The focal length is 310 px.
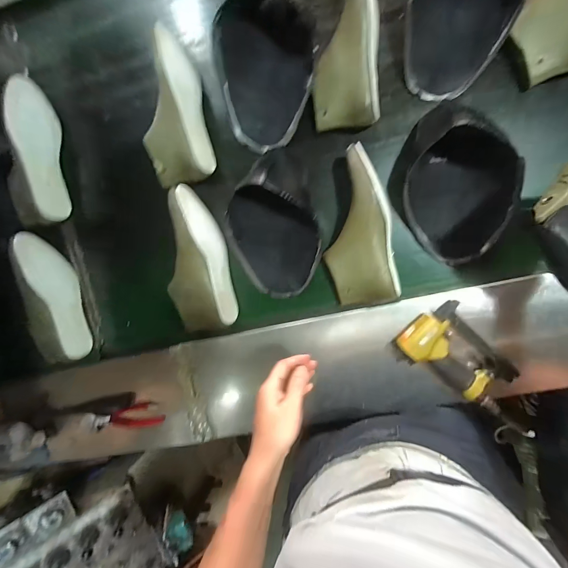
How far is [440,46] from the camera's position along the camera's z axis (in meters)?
0.532

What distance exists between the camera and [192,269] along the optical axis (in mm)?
624

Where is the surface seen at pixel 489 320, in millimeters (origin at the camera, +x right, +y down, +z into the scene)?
(393, 67, 557)

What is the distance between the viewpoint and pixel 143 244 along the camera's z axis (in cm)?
82.3

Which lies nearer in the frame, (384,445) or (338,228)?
(384,445)

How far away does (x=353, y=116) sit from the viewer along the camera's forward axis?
21.22 inches

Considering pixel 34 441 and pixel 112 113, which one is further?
pixel 34 441

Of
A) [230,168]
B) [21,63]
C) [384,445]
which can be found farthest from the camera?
[21,63]

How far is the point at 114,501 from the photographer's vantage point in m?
0.860

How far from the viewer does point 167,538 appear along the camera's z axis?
83.6cm

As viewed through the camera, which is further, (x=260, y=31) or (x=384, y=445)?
(x=260, y=31)

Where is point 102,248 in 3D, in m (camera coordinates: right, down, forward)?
(-0.435, -0.090, 0.787)

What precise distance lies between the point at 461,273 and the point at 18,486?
140.9 cm

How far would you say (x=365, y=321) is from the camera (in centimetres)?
65.7

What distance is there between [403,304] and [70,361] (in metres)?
0.755

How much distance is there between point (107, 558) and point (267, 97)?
1158 millimetres

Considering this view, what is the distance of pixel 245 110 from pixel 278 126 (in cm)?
6.9

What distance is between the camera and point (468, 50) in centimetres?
51.4

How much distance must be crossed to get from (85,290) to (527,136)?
100.2cm

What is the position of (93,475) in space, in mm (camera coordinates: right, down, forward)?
(-583, 591, 1037)

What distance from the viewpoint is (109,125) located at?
0.724 meters

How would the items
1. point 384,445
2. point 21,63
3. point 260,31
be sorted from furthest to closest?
1. point 21,63
2. point 260,31
3. point 384,445

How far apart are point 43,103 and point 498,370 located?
3.534 ft
